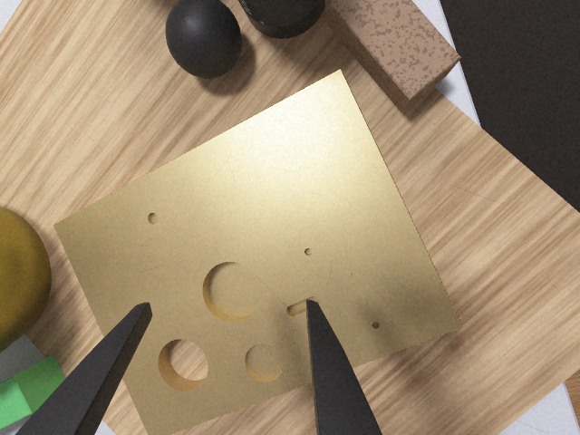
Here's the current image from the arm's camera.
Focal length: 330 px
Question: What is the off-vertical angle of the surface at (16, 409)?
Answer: 90 degrees

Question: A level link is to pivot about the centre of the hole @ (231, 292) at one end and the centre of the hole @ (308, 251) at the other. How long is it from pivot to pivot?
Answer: 2 in

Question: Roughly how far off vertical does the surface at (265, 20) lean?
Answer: 1 degree

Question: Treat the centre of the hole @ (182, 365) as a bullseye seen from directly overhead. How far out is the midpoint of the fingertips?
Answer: 4 in

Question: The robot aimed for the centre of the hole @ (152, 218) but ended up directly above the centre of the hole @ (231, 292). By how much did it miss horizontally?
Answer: 3 in

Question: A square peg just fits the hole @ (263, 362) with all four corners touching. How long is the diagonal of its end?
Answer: 1 in

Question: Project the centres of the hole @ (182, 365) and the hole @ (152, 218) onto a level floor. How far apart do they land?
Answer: 4 in

